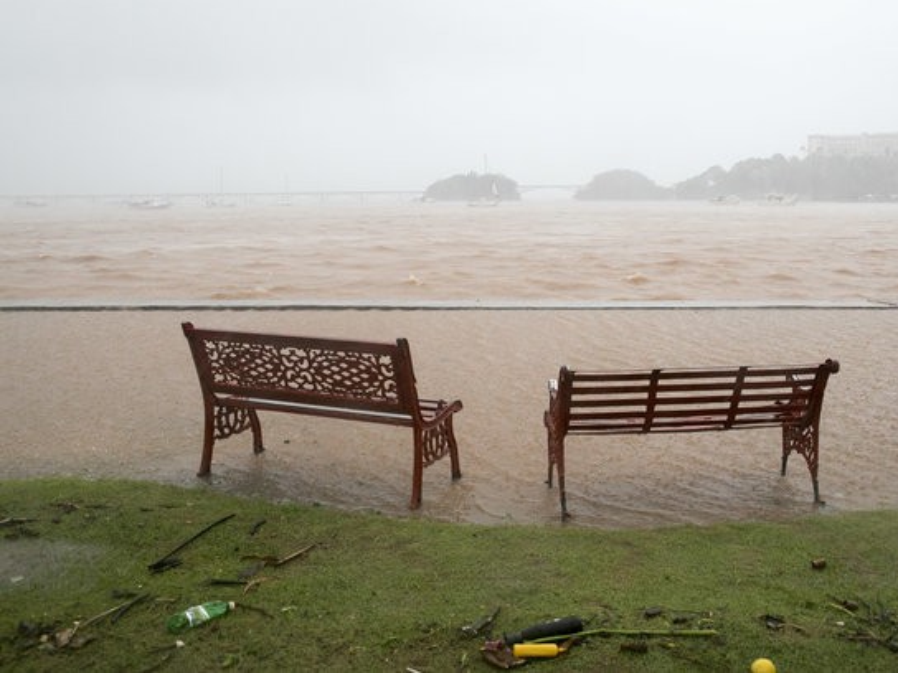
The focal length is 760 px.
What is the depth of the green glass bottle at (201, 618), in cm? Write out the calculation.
Edges: (167, 624), (235, 605)
Actual size ≈ 33.0 cm
Size in pixels = √((235 - 167)² + (624 - 605)²) = 71 px
Depth = focal length · actual size / size in pixels = 760 · 33.0 / 71 = 353.2 cm
